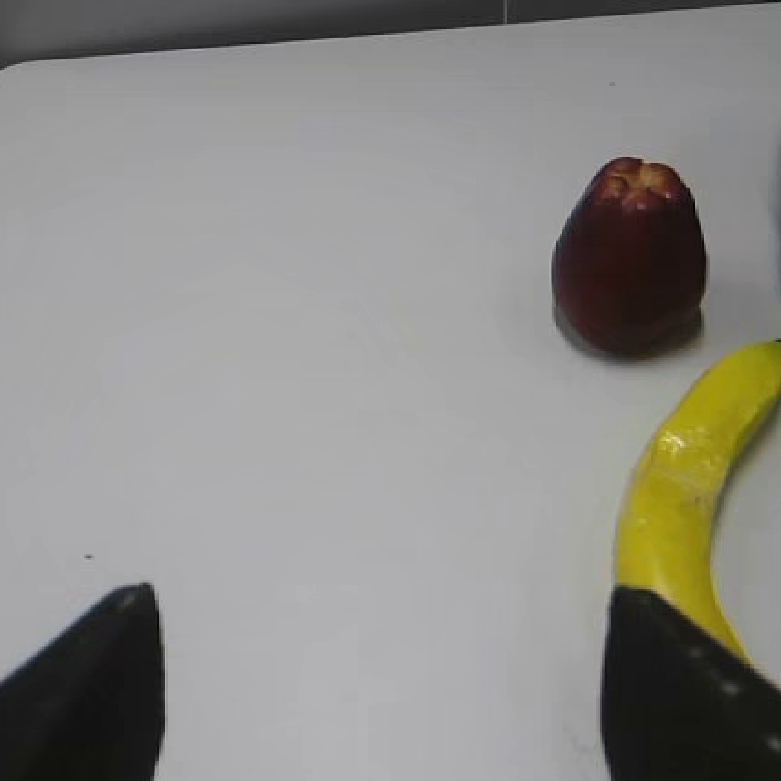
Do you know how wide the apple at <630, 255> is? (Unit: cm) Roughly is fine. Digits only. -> 7
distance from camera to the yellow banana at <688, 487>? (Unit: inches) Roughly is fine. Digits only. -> 14
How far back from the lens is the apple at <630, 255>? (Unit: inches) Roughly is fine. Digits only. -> 16
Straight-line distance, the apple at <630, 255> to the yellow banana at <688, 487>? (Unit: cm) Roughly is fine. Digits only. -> 11
